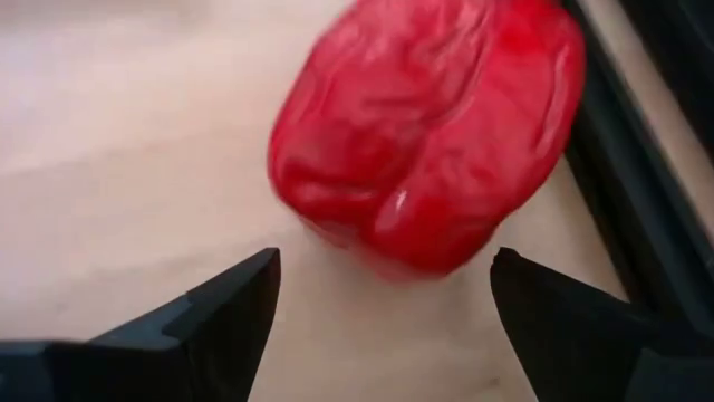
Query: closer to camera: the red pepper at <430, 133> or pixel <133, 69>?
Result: The red pepper at <430, 133>.
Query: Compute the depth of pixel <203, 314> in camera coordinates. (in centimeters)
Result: 6.3 centimetres.
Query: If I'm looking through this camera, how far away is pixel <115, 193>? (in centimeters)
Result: 14.2 centimetres.
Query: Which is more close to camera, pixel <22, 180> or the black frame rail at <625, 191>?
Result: The black frame rail at <625, 191>.
